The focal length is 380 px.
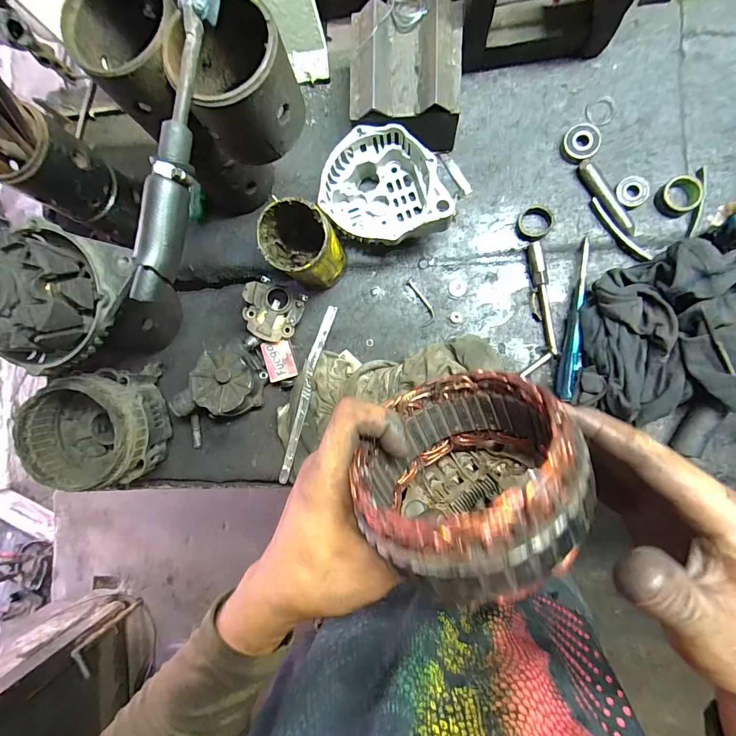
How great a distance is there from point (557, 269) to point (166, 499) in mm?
1482

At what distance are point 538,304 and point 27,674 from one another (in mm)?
1586

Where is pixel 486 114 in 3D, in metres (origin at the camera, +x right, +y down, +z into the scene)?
(0.148, -0.316, 0.484)

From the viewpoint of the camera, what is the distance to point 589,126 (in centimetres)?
45.7

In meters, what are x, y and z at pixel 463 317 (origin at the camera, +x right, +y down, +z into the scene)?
(0.119, -0.064, 0.482)

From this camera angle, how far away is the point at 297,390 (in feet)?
1.62

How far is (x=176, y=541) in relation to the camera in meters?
1.43

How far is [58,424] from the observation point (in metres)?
0.48

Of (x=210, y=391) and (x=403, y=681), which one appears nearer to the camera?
(x=403, y=681)

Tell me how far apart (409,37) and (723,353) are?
1.506 feet

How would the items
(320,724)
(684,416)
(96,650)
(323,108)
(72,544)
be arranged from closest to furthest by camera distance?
(320,724) → (684,416) → (323,108) → (96,650) → (72,544)

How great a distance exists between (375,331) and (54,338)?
335 mm

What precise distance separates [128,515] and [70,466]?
1186 millimetres

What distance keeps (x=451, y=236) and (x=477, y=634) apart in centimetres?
41.9

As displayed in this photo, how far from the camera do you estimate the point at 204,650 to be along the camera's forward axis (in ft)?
0.74

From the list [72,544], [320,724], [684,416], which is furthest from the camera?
[72,544]

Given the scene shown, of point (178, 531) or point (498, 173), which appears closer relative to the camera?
point (498, 173)

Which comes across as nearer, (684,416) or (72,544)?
(684,416)

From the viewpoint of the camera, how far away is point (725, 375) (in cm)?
37.9

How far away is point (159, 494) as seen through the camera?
1.39 meters

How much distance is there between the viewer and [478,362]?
1.449ft

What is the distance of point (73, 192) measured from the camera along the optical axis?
1.352 ft

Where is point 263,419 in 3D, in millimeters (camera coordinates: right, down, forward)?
(-142, 70, 514)
